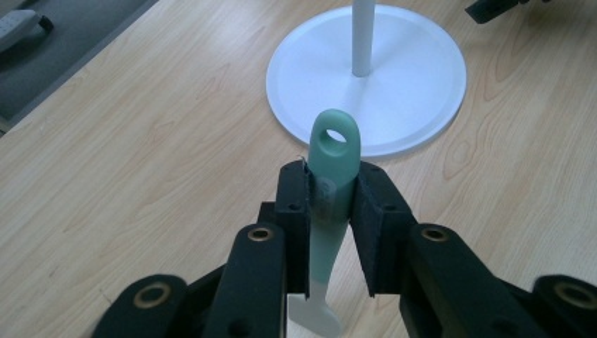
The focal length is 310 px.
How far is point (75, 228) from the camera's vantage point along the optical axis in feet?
0.980

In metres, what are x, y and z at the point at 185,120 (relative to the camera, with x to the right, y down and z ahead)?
(-0.125, -0.053, 0.339)

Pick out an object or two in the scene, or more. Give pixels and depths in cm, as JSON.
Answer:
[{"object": "green spatula", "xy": [331, 183], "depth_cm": 9.6}]

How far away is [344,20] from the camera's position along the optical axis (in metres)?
0.361

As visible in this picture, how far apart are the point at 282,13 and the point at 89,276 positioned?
0.368m

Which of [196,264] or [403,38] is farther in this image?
[403,38]

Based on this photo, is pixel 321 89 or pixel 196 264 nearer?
pixel 196 264

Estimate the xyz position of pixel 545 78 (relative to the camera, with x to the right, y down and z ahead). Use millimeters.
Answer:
(243, -88, 295)

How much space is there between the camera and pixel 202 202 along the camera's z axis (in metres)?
0.290

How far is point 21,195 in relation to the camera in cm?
32.8

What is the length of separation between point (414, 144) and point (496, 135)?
0.249 feet

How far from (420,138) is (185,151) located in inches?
9.20

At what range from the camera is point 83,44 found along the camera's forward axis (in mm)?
1394

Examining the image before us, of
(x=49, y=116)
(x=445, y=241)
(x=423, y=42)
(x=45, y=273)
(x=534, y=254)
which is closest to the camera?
(x=445, y=241)

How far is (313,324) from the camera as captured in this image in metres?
0.217

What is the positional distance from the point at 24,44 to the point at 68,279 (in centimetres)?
176.6

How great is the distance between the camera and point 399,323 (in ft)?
0.724

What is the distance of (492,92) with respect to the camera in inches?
11.70
